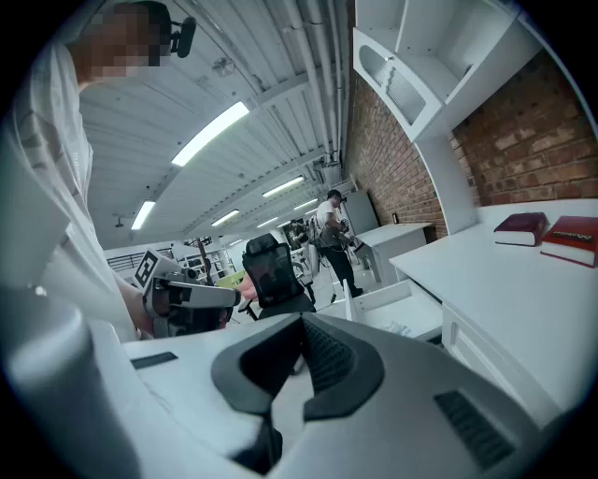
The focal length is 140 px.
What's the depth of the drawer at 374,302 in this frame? 61.0cm
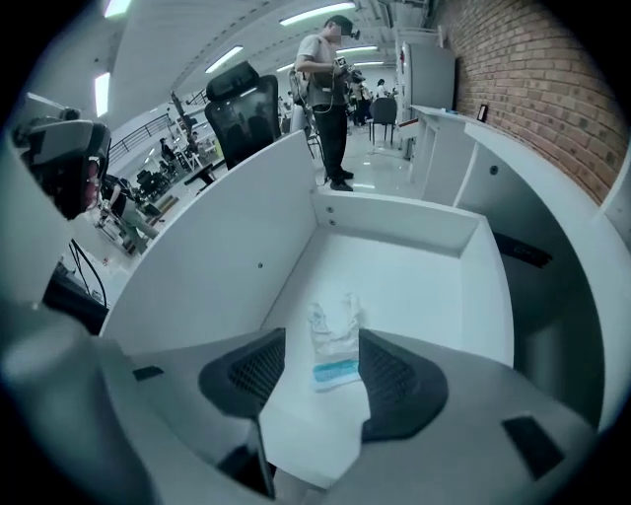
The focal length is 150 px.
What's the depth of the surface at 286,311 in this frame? 21.4cm
